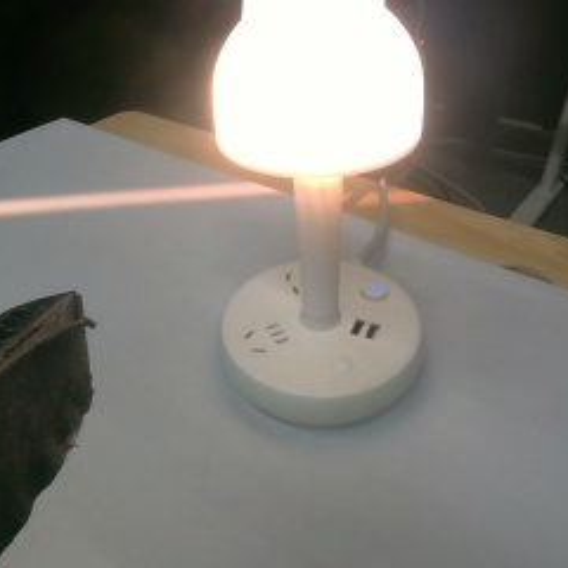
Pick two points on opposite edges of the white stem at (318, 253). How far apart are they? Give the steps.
Physical size ≈ 2.0 cm
Opposite edges: (299, 253), (339, 253)
Apparent size = 339 - 299 = 40 px
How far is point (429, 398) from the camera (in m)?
0.288
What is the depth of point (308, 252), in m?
0.260
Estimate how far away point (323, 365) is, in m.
0.270
